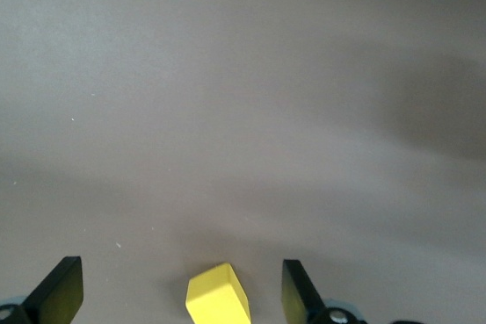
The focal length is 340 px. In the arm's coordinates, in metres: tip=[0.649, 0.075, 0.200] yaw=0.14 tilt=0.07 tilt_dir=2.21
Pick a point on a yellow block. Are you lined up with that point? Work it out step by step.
Yellow block: pixel (216, 298)
Where the gripper would land: (202, 189)
Offset right in the image ≈ 0.015 m
Offset up in the image ≈ -0.097 m
Image right, in the arm's axes = (cos(yaw), sin(yaw)) = (cos(0.14), sin(0.14)) = (0.990, 0.140)
Image up, in the arm's axes = (-sin(yaw), cos(yaw)) = (-0.140, 0.990)
Move = offset right × image right + offset up × image up = 0.015 × (0.990, 0.140) + (-0.097) × (-0.140, 0.990) = (0.028, -0.094) m
New position = tip + move = (0.649, 0.075) + (0.028, -0.094) = (0.677, -0.019) m
Distance to move = √(0.028² + (-0.094)²) = 0.098 m
Lined up (within 0.02 m)? 0.098 ≥ 0.02, so no
